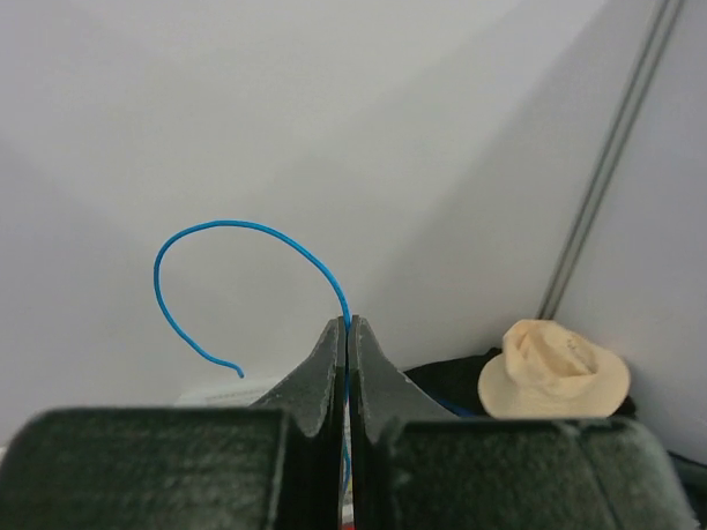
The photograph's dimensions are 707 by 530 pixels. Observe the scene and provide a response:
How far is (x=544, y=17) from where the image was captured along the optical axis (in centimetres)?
65.3

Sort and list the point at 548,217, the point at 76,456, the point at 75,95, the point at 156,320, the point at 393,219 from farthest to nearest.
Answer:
the point at 548,217 > the point at 393,219 > the point at 156,320 > the point at 75,95 > the point at 76,456

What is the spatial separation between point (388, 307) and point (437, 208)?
0.206 m

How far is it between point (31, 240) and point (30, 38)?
23.6 cm

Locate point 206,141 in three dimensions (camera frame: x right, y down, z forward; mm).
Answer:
(-187, -157, 576)

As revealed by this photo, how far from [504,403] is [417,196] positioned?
400 mm

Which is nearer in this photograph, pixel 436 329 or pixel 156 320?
pixel 156 320

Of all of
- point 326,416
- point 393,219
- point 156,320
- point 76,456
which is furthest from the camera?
point 393,219

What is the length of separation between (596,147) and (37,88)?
0.854 m

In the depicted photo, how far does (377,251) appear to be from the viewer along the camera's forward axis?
30.05 inches

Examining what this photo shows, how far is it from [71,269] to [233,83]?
1.071 ft

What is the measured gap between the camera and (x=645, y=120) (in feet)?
2.505

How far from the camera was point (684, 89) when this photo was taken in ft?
2.295

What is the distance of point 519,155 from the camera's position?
76.8cm

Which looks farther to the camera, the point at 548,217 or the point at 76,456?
the point at 548,217

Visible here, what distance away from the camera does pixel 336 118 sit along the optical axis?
0.621 m

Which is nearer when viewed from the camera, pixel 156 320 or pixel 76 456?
pixel 76 456

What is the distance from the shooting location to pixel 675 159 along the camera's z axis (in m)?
0.724

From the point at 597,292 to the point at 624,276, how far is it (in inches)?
2.77

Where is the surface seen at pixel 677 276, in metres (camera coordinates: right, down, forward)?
(0.537, 0.019, 0.741)

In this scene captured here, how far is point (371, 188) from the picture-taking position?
69.7 centimetres

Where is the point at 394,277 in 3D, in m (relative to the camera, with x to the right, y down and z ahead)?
(0.073, 0.023, 0.809)

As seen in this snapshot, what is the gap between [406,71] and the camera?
621mm
